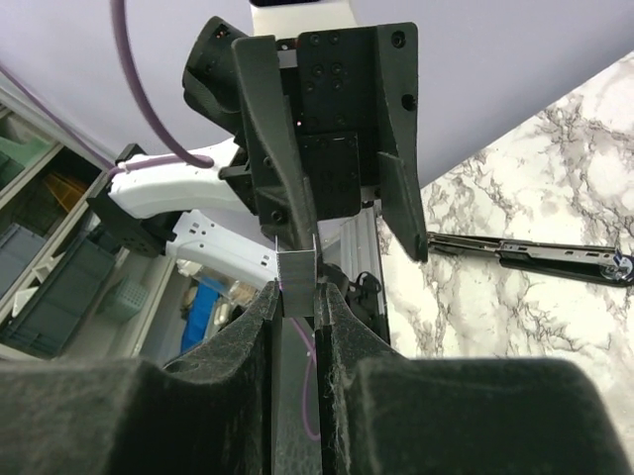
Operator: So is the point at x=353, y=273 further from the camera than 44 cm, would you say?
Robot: Yes.
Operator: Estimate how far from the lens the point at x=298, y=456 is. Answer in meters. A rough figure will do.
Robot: Around 0.58 m.
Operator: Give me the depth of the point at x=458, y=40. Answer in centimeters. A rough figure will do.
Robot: Around 60 cm.
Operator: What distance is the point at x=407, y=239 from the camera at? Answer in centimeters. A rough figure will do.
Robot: Around 17 cm.
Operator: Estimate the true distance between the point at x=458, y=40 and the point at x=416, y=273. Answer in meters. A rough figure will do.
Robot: Around 0.37 m.
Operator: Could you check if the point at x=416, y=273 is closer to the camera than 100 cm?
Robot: Yes.
